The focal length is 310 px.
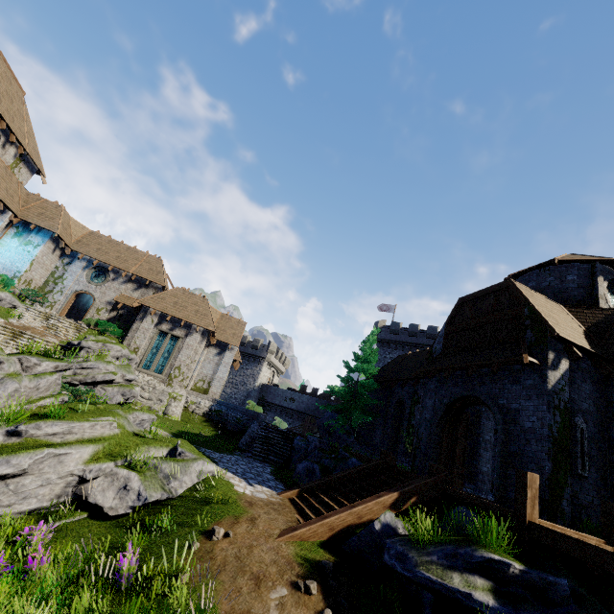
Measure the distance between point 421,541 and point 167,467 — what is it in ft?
25.2

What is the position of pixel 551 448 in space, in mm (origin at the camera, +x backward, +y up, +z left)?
(-9711, -4476, -7723)

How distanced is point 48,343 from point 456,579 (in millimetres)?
24255

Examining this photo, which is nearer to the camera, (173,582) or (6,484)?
(173,582)

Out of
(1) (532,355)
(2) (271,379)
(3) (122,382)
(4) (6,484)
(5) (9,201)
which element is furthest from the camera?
(2) (271,379)

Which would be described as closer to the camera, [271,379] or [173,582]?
[173,582]

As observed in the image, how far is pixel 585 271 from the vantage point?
49.3 ft

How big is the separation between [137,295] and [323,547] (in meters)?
28.2

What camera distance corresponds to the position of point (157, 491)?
29.7 ft

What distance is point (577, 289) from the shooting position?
14.8m

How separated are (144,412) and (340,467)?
28.2 feet

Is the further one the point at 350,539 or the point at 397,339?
the point at 397,339

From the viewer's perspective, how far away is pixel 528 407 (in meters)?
10.7

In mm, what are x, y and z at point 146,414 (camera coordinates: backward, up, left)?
(-13031, -4581, 6821)

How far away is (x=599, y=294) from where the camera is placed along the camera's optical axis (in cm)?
1423

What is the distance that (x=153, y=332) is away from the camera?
86.7 ft

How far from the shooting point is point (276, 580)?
22.5 ft

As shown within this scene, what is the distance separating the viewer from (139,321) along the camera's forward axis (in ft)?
86.2

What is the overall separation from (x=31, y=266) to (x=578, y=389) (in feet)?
117

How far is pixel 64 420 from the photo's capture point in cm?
934

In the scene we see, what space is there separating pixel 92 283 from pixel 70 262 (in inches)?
109

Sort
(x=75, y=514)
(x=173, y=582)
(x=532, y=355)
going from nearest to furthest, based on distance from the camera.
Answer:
(x=173, y=582)
(x=75, y=514)
(x=532, y=355)

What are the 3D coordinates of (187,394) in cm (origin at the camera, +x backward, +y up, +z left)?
(-2717, -777, 1057)
